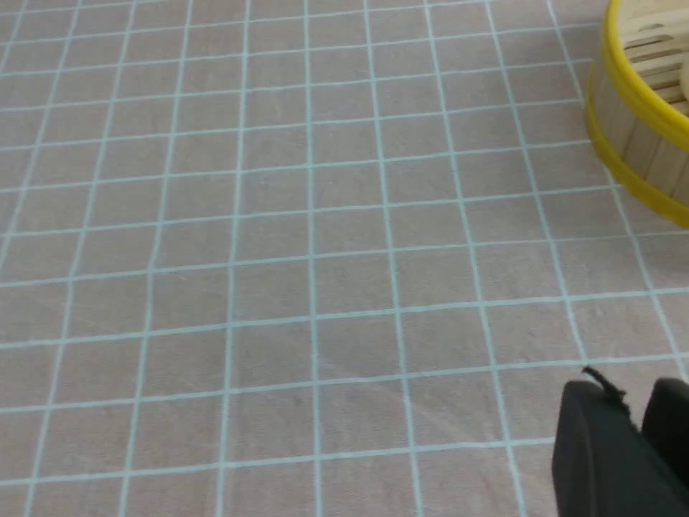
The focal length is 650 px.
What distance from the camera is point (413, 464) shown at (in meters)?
0.318

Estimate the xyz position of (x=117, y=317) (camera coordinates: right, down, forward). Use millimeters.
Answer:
(-133, 35, 386)

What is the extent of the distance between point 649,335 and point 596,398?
0.272 m

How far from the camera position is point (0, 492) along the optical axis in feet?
1.090

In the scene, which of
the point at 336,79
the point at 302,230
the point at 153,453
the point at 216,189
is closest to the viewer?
the point at 153,453

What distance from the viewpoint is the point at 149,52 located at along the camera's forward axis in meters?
0.523

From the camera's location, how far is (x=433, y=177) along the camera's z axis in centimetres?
42.4

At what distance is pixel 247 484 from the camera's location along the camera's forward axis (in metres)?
0.322

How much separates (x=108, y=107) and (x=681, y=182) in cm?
39.4

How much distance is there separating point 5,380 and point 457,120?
1.063 feet

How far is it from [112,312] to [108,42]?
258 millimetres

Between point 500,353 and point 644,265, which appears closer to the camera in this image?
point 500,353

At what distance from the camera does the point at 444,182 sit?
1.381 feet

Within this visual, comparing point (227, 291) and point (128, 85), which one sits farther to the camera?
point (128, 85)

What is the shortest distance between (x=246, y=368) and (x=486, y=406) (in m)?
0.131

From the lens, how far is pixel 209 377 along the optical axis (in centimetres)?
35.8

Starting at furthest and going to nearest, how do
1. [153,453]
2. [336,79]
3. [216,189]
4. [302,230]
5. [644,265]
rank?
[336,79] → [216,189] → [302,230] → [644,265] → [153,453]

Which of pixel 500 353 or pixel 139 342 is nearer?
pixel 500 353

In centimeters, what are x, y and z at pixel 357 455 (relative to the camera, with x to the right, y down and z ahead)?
(0.6, 9.9, 32.5)

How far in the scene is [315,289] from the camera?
383 mm

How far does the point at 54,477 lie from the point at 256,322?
128 millimetres

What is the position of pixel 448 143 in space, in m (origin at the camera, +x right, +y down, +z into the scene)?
(0.071, -0.078, 0.440)

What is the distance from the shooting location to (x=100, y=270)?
0.406 metres
